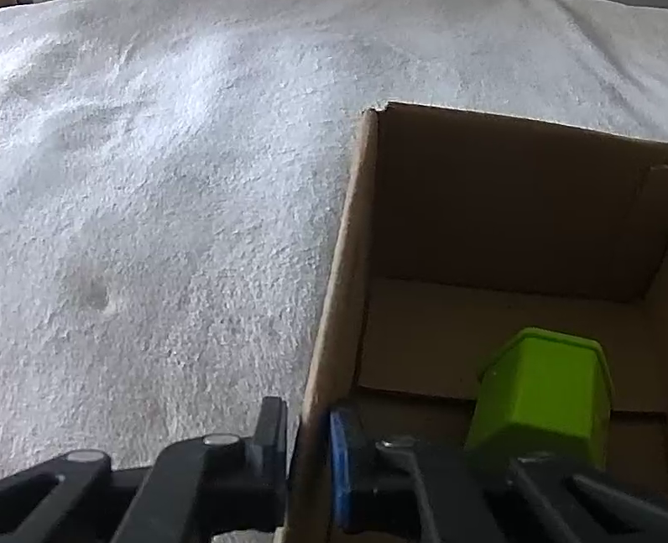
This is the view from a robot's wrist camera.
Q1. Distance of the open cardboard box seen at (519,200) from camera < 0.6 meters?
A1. yes

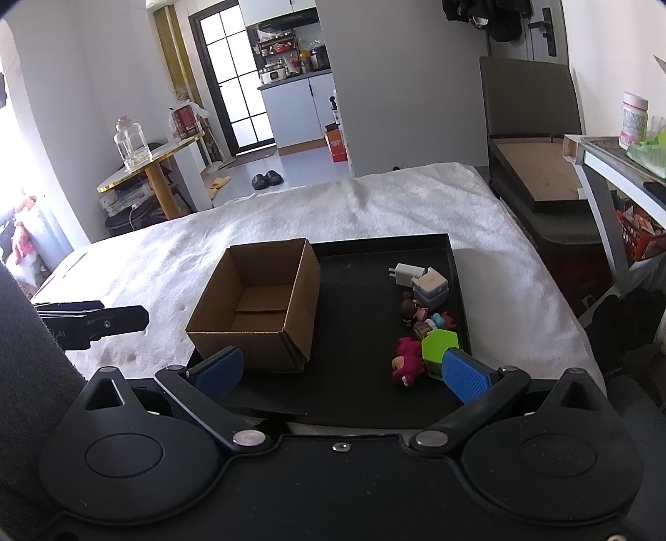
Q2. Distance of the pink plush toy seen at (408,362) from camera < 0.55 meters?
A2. yes

